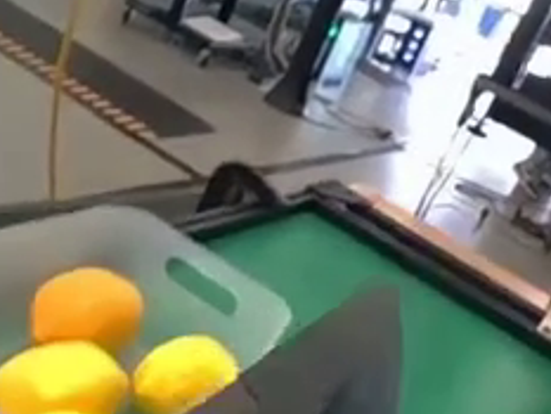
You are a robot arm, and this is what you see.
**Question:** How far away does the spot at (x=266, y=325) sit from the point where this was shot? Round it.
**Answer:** 48 cm from the camera.

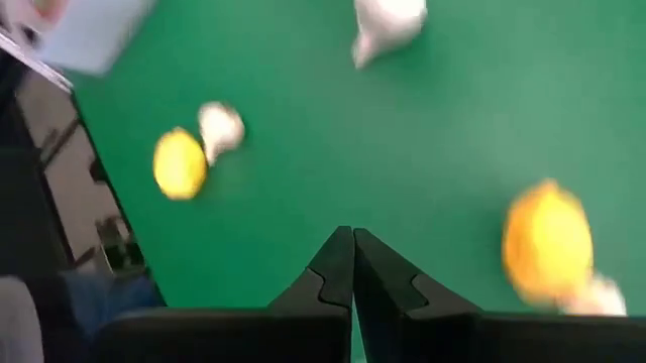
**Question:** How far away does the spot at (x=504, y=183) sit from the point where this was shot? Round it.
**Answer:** 24 cm from the camera.

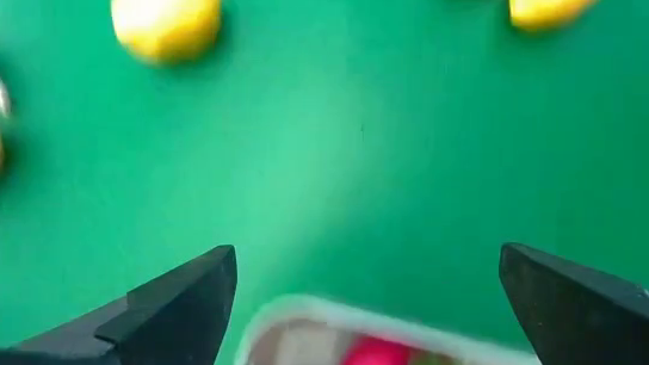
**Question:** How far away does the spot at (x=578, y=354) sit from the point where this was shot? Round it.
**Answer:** 7 cm from the camera.

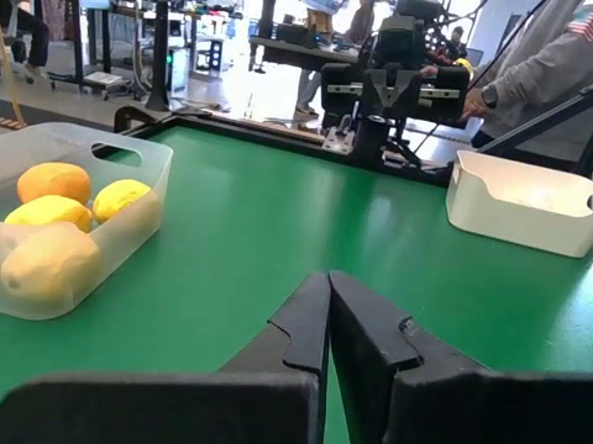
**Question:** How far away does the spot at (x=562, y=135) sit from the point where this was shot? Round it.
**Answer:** 72 cm from the camera.

